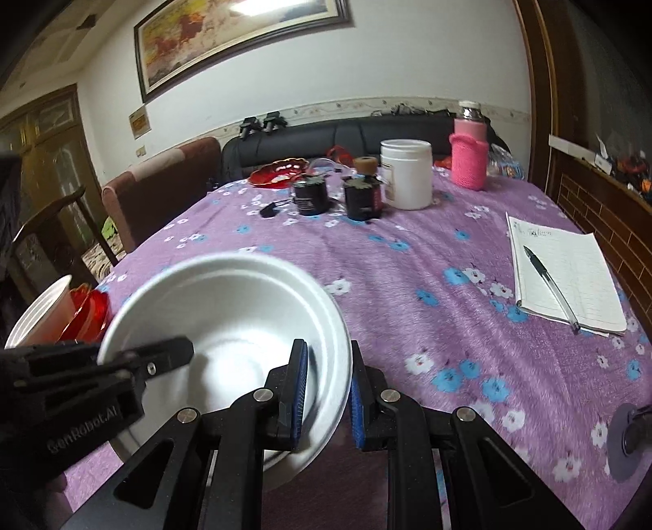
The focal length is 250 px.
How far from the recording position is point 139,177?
3.431 feet

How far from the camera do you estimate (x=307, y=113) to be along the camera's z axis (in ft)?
4.658

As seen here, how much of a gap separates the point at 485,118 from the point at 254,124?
153.8 cm

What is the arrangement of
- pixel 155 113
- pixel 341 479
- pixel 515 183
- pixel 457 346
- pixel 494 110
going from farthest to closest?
1. pixel 155 113
2. pixel 494 110
3. pixel 515 183
4. pixel 457 346
5. pixel 341 479

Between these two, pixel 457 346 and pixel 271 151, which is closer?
pixel 457 346

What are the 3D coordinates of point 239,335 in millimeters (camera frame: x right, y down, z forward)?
(-52, 35, 150)

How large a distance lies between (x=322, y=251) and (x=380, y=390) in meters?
0.242

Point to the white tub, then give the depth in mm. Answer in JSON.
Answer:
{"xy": [408, 173], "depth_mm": 341}

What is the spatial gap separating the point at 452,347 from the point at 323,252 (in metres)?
0.187

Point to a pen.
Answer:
(550,281)

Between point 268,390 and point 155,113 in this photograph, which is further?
point 155,113

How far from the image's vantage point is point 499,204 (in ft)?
1.176

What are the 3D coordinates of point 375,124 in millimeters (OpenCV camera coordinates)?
(312, -906, 1219)

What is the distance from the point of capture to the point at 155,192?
1182 mm

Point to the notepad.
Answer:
[571, 277]

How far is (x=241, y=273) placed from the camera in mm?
143

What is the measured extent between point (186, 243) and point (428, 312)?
0.410 metres

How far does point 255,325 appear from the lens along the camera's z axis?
0.150 meters

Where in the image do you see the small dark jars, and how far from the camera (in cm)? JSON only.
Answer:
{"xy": [312, 197], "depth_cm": 39.6}

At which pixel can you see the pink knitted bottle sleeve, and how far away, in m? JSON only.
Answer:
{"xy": [469, 160], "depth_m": 0.386}

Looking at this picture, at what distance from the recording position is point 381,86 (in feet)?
3.924

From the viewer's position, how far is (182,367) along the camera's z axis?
134 millimetres
